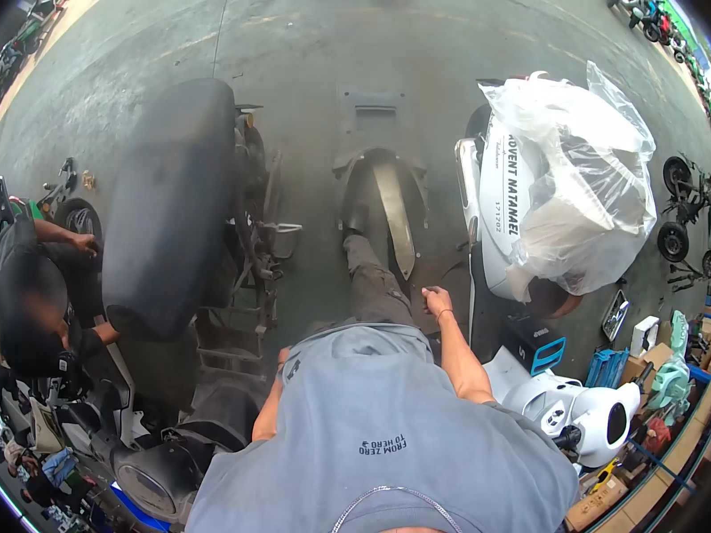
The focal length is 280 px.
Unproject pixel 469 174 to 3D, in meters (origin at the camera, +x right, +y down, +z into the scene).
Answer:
(0.499, -0.402, 1.078)

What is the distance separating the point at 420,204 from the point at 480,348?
79.7cm

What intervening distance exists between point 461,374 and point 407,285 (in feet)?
3.194

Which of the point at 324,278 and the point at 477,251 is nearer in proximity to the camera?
the point at 477,251

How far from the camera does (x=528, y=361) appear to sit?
930 millimetres

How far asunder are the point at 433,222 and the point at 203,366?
54.10 inches

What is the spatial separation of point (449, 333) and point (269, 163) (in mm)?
880

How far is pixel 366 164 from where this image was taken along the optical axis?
1.327 meters

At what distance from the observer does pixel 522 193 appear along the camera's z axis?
70.1 cm

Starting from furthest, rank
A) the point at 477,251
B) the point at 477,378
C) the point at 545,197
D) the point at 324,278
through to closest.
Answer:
the point at 324,278, the point at 477,251, the point at 545,197, the point at 477,378

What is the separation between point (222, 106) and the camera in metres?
0.503

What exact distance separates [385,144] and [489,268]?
82.2cm

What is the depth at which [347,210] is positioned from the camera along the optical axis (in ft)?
4.258

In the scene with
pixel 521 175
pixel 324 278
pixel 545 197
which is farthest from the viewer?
pixel 324 278

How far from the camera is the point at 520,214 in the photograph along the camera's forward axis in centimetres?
73.1

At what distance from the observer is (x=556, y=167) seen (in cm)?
49.3

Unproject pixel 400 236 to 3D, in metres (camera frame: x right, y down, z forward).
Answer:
(0.228, -0.152, 1.384)

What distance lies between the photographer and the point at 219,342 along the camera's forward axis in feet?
3.874

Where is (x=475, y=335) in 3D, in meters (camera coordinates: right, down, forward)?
(0.565, 0.327, 1.179)

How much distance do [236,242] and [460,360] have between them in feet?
2.453

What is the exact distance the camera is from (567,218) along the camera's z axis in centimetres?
48.7

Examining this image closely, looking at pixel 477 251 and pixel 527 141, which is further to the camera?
pixel 477 251
